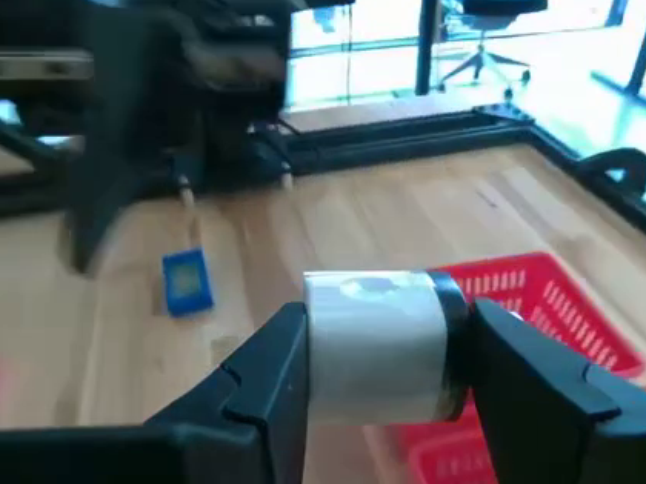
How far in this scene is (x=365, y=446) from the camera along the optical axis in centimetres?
30.9

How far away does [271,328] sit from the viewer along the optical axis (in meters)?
0.090

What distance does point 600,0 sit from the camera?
3405 mm

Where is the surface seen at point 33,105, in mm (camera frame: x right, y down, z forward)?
(-107, -51, 187)

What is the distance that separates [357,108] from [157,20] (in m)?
0.580

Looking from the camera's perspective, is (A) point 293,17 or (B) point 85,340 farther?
(B) point 85,340

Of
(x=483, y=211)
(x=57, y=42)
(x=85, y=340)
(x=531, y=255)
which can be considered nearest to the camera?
(x=57, y=42)

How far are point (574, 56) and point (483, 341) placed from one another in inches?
160.47

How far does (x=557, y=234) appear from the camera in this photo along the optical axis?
47.3 centimetres

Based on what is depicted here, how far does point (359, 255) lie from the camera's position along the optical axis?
0.459 m

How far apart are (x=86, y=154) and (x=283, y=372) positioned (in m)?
0.101

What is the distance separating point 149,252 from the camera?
474mm

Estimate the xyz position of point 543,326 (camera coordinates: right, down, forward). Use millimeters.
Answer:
(165, 63, 362)

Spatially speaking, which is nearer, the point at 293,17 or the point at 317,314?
the point at 317,314

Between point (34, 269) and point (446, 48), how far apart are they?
125.13 inches

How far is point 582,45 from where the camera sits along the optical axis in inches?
136.65

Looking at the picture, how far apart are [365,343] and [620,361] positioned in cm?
26.5

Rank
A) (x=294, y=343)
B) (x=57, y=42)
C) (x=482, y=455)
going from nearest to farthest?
(x=294, y=343) < (x=57, y=42) < (x=482, y=455)

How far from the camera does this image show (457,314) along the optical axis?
100 mm

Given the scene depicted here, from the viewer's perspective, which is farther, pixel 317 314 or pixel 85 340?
pixel 85 340

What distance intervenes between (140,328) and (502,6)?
290.7 cm

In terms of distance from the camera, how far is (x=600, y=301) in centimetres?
39.9

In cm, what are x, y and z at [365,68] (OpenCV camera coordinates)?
(26.2, -106.0, 300.2)
